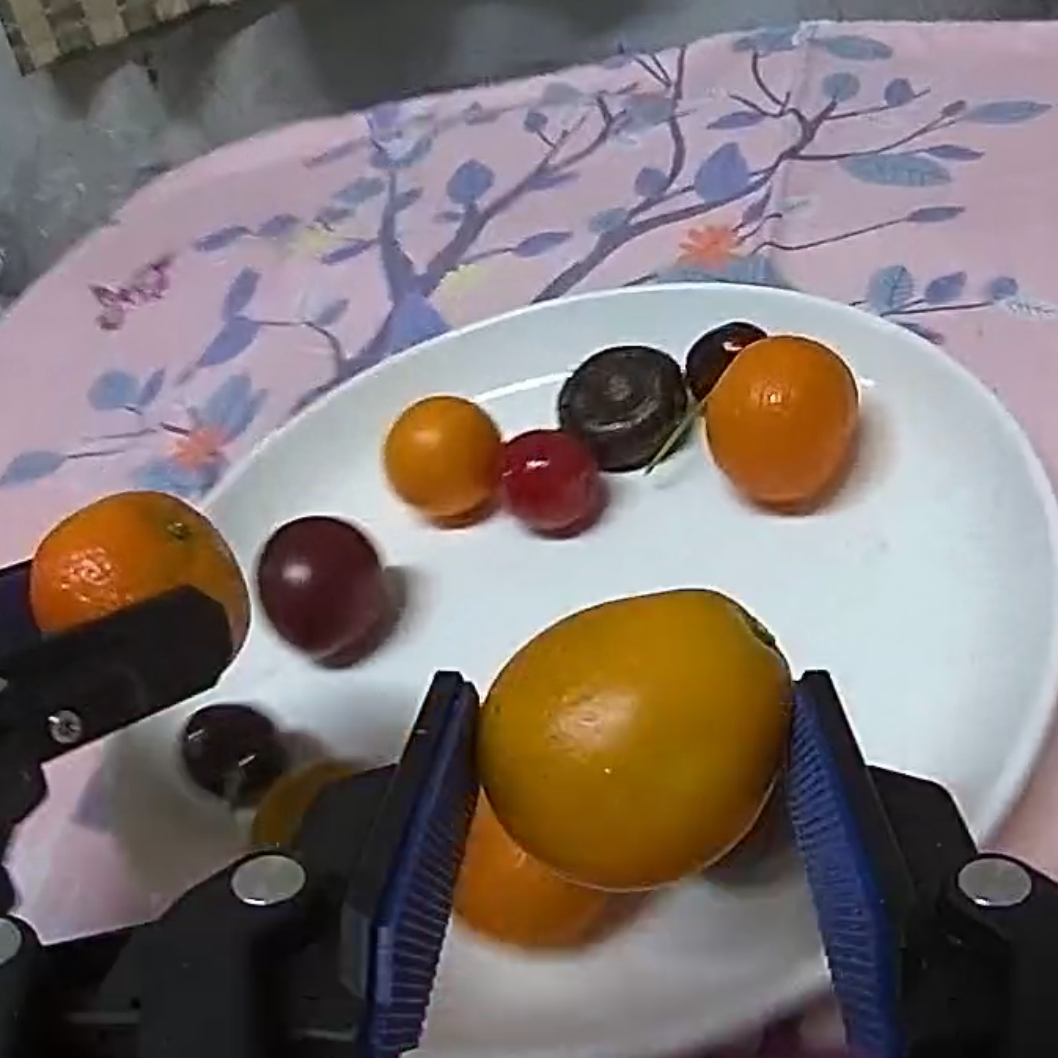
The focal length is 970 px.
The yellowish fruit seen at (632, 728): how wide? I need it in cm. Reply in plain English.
The width of the yellowish fruit seen at (632, 728) is 3.9 cm.
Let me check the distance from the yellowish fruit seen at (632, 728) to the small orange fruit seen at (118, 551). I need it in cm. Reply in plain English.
The straight-line distance between the yellowish fruit seen at (632, 728) and the small orange fruit seen at (118, 551) is 10.6 cm.
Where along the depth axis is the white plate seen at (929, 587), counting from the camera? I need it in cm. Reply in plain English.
The white plate seen at (929, 587) appears at a camera distance of 23.7 cm.
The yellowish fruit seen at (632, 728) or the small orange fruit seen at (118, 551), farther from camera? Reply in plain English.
Of the yellowish fruit seen at (632, 728) and the small orange fruit seen at (118, 551), the camera is farther from the small orange fruit.
